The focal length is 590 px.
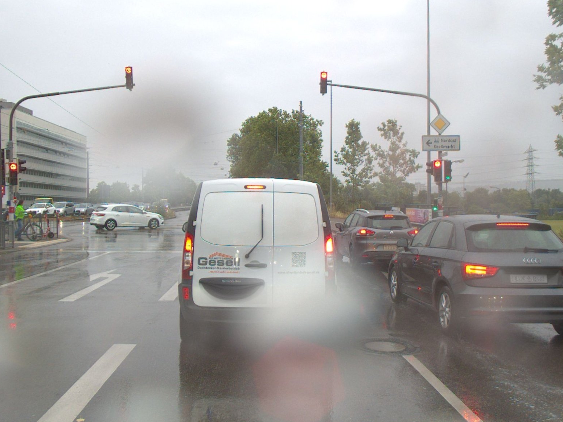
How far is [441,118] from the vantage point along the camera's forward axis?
2367 cm

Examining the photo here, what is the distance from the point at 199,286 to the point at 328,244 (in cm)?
142

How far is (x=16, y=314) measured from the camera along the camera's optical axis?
22763mm

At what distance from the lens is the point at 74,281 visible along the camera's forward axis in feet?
38.2

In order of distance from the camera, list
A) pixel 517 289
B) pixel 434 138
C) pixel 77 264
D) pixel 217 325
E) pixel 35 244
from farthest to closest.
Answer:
pixel 434 138 > pixel 35 244 > pixel 77 264 > pixel 517 289 > pixel 217 325

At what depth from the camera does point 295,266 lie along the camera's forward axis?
616cm

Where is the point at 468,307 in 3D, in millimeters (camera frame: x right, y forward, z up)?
(2102, 6619, -1039)

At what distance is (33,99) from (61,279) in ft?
44.2

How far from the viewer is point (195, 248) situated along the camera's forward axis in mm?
6122

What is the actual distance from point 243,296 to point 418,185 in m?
18.8

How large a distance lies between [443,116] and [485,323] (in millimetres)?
18260

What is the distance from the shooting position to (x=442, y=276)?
6696mm

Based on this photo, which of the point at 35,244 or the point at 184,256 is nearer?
the point at 184,256

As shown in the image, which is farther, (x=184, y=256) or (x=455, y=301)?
(x=455, y=301)

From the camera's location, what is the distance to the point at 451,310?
7.09m

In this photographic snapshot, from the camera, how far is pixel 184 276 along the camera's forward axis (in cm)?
614

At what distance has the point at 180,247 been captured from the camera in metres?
6.13

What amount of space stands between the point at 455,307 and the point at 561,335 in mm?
1194

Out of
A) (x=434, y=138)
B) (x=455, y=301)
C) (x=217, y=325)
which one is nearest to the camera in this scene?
(x=217, y=325)

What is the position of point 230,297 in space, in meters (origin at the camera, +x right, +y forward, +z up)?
(-0.54, 6.11, -0.86)

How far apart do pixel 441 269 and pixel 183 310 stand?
9.64ft

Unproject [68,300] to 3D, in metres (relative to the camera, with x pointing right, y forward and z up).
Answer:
(-3.38, 9.28, -1.36)

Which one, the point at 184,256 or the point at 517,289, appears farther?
the point at 517,289
